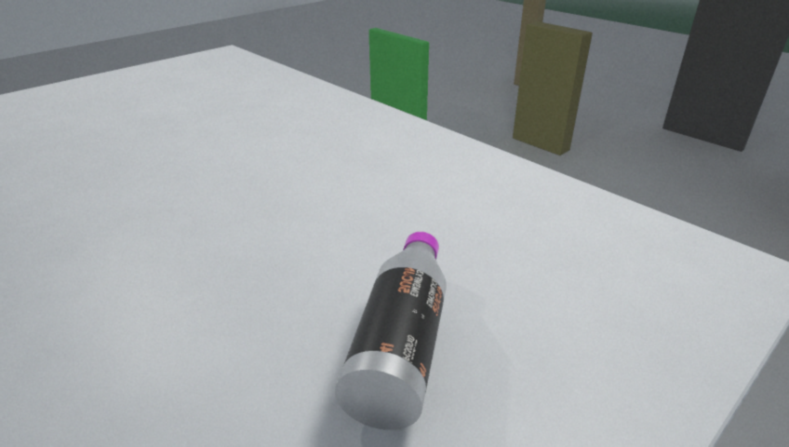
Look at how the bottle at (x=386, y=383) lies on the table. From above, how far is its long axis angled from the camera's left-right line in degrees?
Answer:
78
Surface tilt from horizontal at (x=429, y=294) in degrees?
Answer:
44
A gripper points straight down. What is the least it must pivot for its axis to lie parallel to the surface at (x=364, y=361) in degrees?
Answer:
69
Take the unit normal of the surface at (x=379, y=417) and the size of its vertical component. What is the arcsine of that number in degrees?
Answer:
0
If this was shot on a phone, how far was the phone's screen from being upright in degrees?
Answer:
34
